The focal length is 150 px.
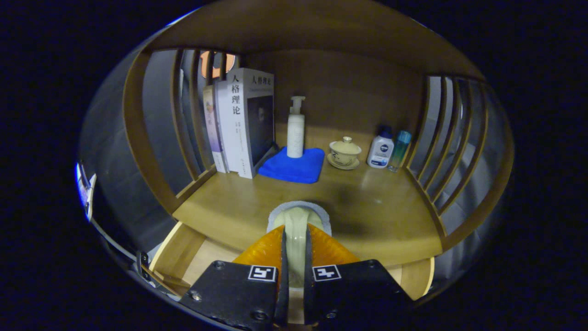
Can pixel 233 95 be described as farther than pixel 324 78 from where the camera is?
No

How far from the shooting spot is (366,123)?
36.2 cm

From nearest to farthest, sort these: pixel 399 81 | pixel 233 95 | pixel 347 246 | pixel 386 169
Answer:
pixel 347 246 → pixel 233 95 → pixel 399 81 → pixel 386 169

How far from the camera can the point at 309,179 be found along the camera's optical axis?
32.2cm

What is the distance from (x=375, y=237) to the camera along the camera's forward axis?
0.653 ft

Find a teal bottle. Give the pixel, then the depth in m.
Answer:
(400, 148), 0.337 m

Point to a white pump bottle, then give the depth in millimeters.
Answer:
(295, 131), 375 millimeters

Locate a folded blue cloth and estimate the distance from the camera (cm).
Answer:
(289, 168), 34.2 cm

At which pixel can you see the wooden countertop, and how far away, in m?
[381, 207], 0.261 m

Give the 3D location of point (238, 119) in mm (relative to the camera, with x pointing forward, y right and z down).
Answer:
(255, -113, -114)

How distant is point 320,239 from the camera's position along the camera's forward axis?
4.22 inches

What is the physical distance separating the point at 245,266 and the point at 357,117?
0.42 metres

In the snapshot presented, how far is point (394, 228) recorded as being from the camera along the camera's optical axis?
211 millimetres

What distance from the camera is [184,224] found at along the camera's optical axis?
20.4 centimetres

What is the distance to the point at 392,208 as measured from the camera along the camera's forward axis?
0.841 ft

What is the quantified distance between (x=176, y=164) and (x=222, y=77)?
100.5 centimetres

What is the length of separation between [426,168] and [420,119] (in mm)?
159

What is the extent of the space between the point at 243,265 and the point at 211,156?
33.9 cm

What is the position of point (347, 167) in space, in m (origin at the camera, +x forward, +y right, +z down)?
(0.366, 0.125, -0.013)

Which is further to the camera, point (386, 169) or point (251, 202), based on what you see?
point (386, 169)

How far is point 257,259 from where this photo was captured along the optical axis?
0.08 m

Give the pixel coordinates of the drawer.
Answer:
(177, 257)

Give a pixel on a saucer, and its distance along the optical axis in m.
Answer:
(350, 167), 0.365 m
